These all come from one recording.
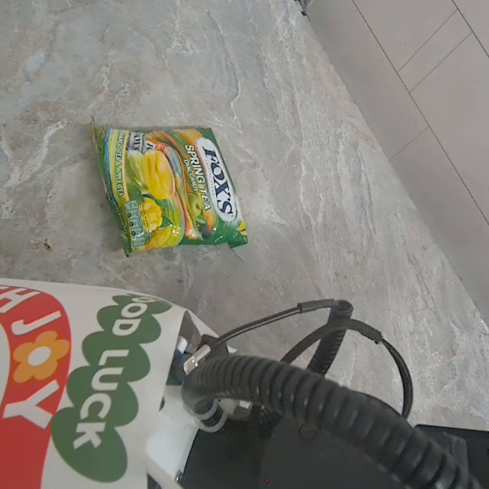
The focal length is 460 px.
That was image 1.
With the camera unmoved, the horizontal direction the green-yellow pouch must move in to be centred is right.
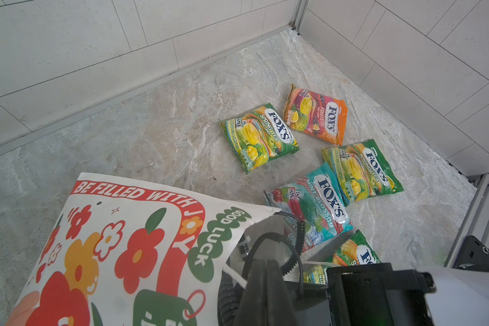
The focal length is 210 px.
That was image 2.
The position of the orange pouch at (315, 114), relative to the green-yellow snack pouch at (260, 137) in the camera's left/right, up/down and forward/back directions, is 13.7 centimetres to the right, 5.9 centimetres up and 6.8 centimetres forward.
